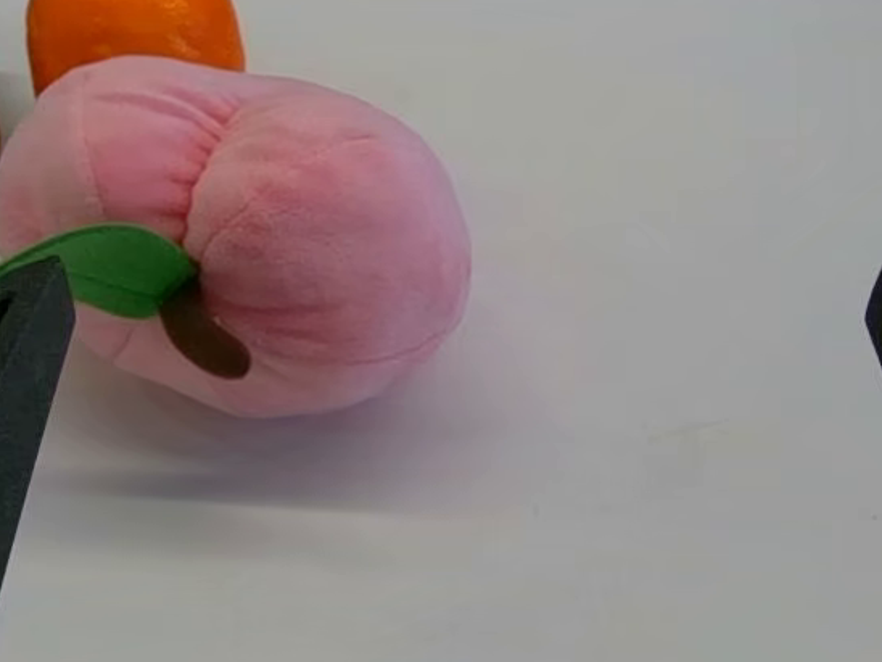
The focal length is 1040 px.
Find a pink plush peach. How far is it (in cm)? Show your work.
Position in the image: (250, 163)
Endpoints: (7, 144), (457, 319)
Size in the image = √((457 − 7)² + (319 − 144)²) = 483 px
True size ≈ 11.0 cm
Distance from the camera = focal length × true size ÷ size in the image = 1040 × 11.0 ÷ 483 = 23.7 cm
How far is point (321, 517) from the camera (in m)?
0.249
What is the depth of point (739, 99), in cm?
42.9
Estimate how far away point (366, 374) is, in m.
0.235
